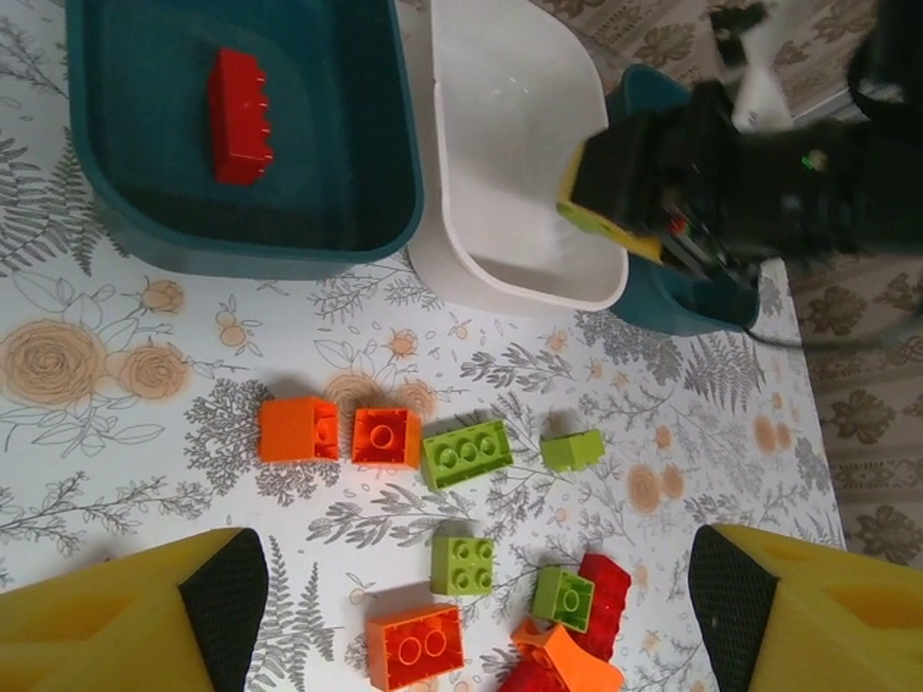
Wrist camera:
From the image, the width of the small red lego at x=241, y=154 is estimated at 3 centimetres.
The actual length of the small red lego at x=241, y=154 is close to 7 centimetres.
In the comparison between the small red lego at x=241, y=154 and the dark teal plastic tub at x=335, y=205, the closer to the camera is the small red lego.
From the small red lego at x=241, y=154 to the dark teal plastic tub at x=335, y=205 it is 7 centimetres.
